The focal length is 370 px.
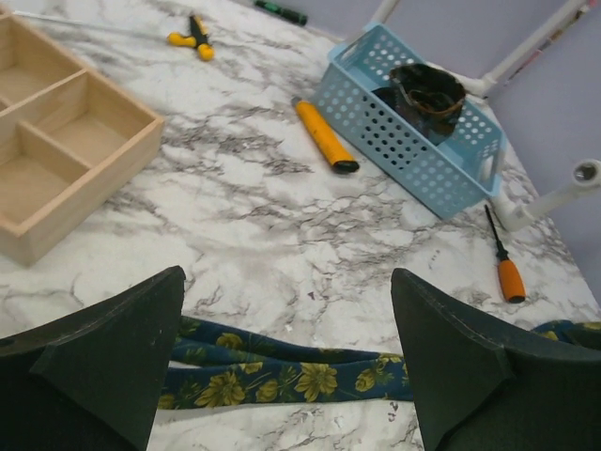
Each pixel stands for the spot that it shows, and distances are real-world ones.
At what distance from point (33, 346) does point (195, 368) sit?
23.8 centimetres

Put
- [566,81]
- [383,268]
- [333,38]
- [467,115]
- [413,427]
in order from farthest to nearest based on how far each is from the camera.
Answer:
[566,81], [333,38], [467,115], [383,268], [413,427]

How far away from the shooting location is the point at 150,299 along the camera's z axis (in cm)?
11.6

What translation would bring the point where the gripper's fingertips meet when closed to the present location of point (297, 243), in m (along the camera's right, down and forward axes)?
(0.000, -0.004, 0.259)

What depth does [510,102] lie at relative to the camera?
878 millimetres

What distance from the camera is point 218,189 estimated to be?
39.5 centimetres

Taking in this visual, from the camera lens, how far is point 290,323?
0.356 m

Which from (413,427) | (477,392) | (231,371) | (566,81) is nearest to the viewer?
(477,392)

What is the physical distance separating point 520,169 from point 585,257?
215mm

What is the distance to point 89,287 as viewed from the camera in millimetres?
290

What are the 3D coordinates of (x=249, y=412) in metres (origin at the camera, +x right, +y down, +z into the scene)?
(-0.045, 0.149, 0.300)

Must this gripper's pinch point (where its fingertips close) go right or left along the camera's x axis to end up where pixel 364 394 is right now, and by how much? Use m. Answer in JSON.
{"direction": "right", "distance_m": 0.065}

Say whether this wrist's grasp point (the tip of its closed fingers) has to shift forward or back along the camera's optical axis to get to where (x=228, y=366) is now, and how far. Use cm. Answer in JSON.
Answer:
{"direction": "forward", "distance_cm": 14.6}

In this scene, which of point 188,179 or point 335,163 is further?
point 335,163

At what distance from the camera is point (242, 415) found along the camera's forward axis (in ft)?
0.972

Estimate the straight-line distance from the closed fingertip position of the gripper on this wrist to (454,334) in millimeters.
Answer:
76

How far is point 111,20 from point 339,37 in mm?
415

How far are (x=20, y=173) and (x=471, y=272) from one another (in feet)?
1.770

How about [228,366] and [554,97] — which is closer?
[228,366]

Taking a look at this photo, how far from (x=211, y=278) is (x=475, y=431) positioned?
0.291 metres

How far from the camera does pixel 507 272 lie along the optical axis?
0.539 metres

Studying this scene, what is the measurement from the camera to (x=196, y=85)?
0.457 m

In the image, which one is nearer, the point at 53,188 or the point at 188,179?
the point at 53,188

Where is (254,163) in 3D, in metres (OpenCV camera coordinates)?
(-0.059, -0.078, 0.436)

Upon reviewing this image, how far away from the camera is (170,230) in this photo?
0.346 m

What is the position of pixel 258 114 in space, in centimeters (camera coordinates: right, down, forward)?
(-5.9, -15.2, 48.2)

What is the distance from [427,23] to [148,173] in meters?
0.625
